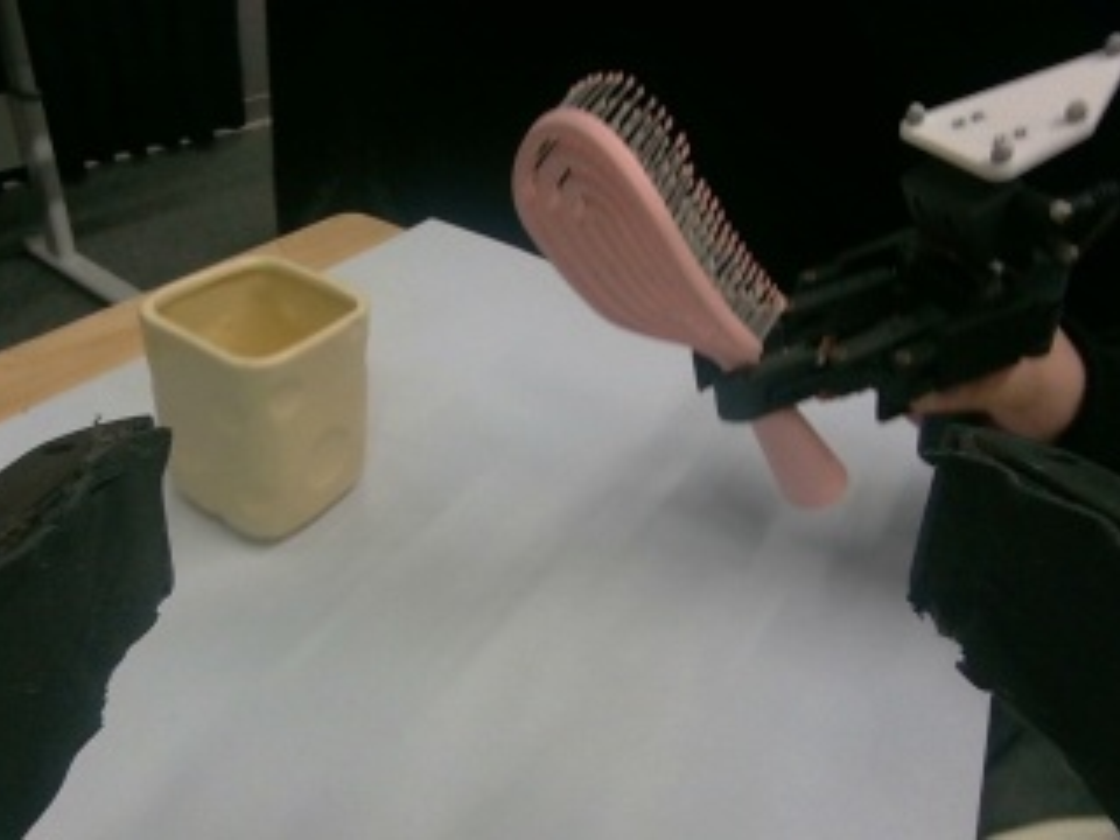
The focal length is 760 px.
### What width must the gripper clear to close on the cup at (253, 323)?
Approx. 3.8 in

### Please, the length of the cup at (253, 323)?
Approx. 5.4 in

### distance from camera to the cup at (253, 323)?
Approx. 15.5 in

